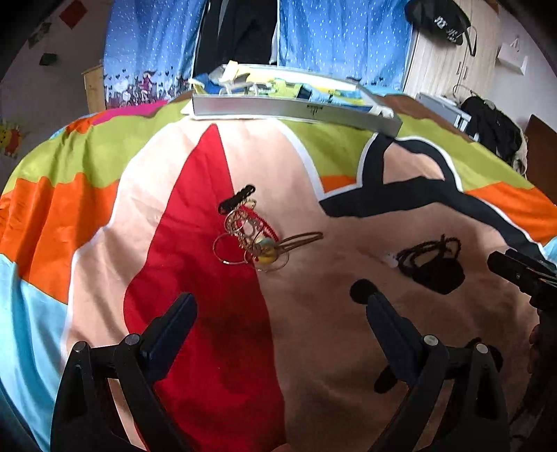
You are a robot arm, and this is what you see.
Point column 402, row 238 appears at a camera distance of 10 in.
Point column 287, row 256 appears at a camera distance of 8 in.
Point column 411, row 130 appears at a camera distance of 14 in.
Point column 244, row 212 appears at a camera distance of 10 in.
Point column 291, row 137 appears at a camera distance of 11 in.
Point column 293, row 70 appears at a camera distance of 16 in.
